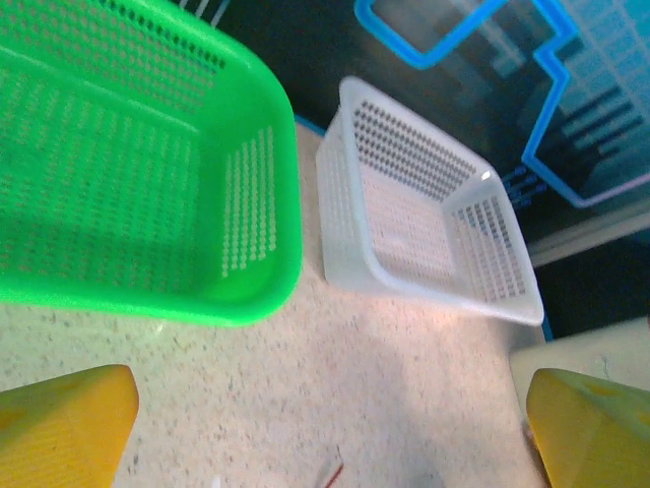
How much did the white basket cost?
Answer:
Can't tell from the photo.
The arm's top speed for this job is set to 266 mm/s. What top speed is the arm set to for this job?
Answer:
266 mm/s
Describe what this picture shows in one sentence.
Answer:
A green plastic basket and a white plastic basket sit on a speckled pale surface, with yellow-orange gripper fingers at the lower corners and a dark backdrop with blue graphics behind.
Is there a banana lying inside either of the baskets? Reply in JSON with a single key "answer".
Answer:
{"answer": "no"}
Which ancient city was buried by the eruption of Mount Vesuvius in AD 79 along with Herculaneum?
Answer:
Pompeii
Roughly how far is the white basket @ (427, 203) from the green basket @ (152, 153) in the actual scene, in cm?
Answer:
Roughly 43.6 cm
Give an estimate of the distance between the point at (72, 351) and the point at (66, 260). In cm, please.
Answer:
Roughly 6.5 cm
